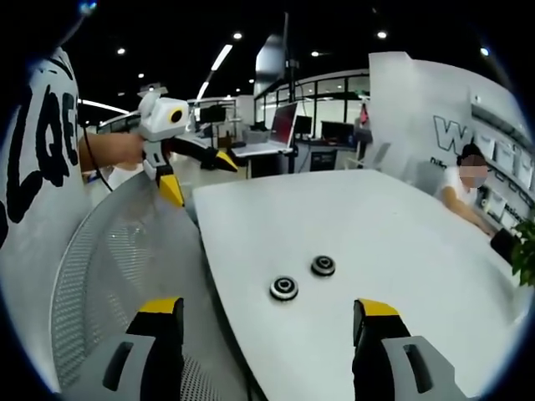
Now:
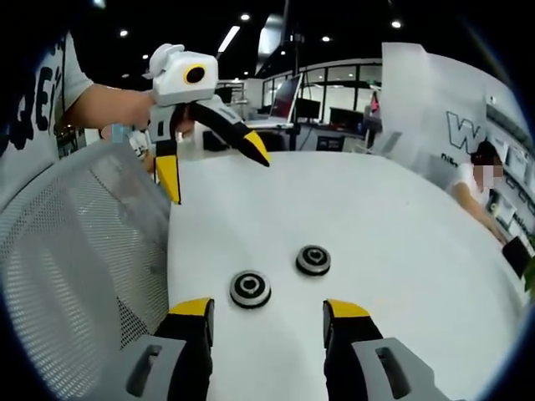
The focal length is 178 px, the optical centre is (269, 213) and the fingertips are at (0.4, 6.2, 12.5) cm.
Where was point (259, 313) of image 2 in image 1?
[291, 304]
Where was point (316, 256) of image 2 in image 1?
[325, 263]
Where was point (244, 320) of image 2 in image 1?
[281, 309]
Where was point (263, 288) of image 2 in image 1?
[293, 286]
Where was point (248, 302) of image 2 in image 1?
[283, 296]
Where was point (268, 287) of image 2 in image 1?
[296, 286]
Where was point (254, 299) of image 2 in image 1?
[287, 294]
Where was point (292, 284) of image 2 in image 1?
[310, 282]
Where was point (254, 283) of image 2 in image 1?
[287, 283]
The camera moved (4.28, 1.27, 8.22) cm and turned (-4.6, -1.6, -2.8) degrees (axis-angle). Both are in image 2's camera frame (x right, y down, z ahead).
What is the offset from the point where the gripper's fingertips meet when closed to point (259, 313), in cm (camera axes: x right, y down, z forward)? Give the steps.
Same point in image 1: (291, 304)
Lens distortion: too large to triangulate
Estimated depth: about 16.1 cm
Right of the camera: about -1.0 cm
Down from the camera: about 10.3 cm
From the fingertips = (right, down, depth) - fingertips = (-1.0, 10.3, 16.1) - (0.4, 6.2, 12.5) = (-1.4, 4.1, 3.6) cm
Between the fingers? no
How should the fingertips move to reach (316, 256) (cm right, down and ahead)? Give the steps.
Same point in image 1: (325, 263)
Lens distortion: too large to triangulate
Estimated depth: about 21.0 cm
Right of the camera: about 5.9 cm
Down from the camera: about 5.4 cm
From the fingertips = (right, down, depth) - fingertips = (5.9, 5.4, 21.0) - (0.4, 6.2, 12.5) = (5.5, -0.8, 8.5) cm
Between the fingers? no
